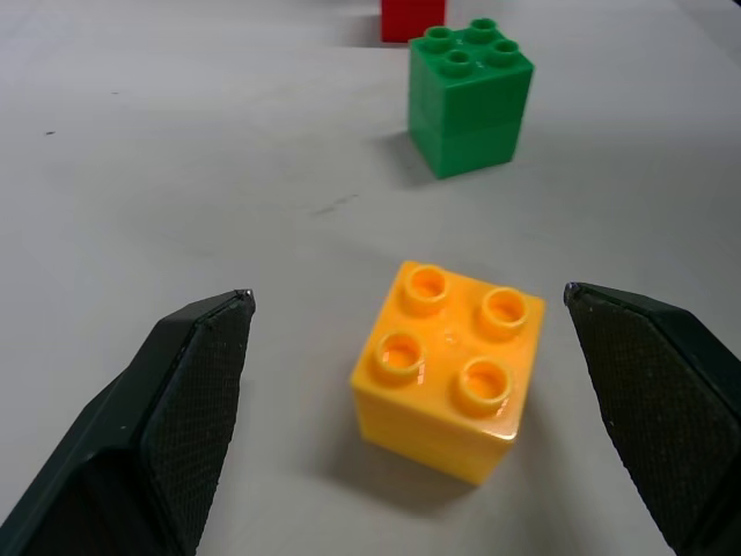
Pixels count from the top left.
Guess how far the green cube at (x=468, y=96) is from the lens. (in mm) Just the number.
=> 141
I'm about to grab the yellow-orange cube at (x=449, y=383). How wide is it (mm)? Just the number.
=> 32
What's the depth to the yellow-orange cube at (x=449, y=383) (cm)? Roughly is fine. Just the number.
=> 9
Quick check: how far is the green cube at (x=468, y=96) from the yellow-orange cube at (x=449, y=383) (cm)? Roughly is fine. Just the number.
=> 9
